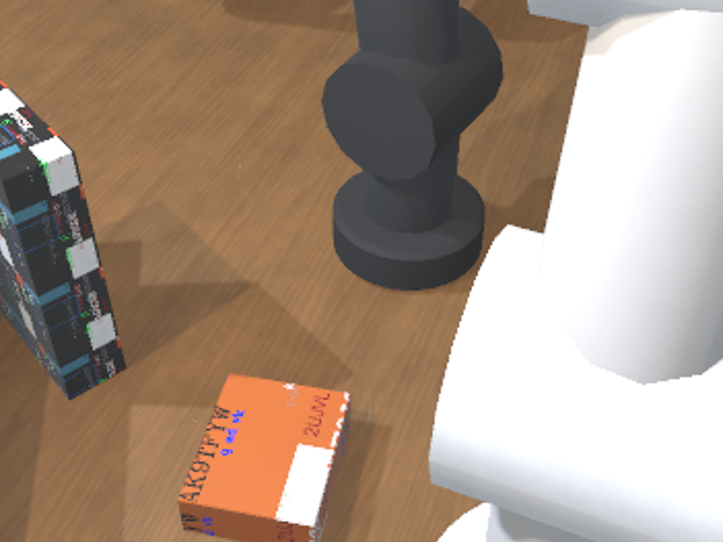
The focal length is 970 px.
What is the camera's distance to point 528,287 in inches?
12.52

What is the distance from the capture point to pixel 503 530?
38.2 centimetres

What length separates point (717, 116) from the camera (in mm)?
258

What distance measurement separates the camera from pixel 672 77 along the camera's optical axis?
259 mm

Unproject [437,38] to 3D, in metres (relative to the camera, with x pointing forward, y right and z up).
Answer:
(0.545, 0.043, 0.132)

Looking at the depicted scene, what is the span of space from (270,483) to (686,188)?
0.996ft

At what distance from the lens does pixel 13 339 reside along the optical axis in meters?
0.616

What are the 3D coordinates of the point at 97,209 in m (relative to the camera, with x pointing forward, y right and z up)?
(0.707, -0.193, 0.045)

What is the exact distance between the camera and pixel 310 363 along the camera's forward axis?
602 mm

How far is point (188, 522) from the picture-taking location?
511 mm

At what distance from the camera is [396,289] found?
25.30 inches

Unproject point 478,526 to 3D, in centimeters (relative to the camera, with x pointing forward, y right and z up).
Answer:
(48.1, 5.7, -12.4)

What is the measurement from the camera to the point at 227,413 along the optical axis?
0.538 m
